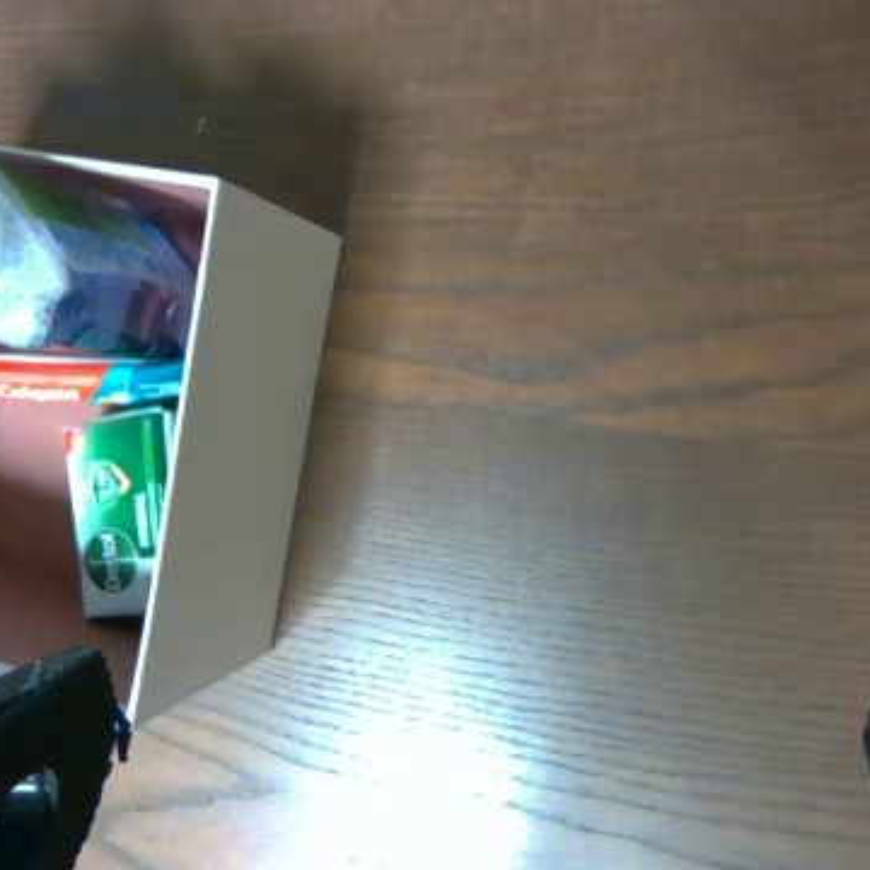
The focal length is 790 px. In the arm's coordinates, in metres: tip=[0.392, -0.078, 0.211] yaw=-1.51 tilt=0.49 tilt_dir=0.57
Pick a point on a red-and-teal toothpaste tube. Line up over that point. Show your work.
Red-and-teal toothpaste tube: pixel (8, 375)
Where the gripper would land: (624, 519)
Offset right in the image ≈ -0.279 m
Offset up in the image ≈ 0.059 m
Image right, in the arm's axes = (cos(yaw), sin(yaw)) = (cos(-1.51), sin(-1.51)) = (0.061, -0.998)
Image up, in the arm's axes = (-sin(yaw), cos(yaw)) = (0.998, 0.061)
Move = offset right × image right + offset up × image up = -0.279 × (0.061, -0.998) + 0.059 × (0.998, 0.061) = (0.042, 0.282) m
New position = tip + move = (0.392, -0.078) + (0.042, 0.282) = (0.434, 0.204) m
Length of the move = √(0.042² + 0.282²) = 0.285 m
Lined up already (within 0.02 m)? 0.285 ≥ 0.02, so no
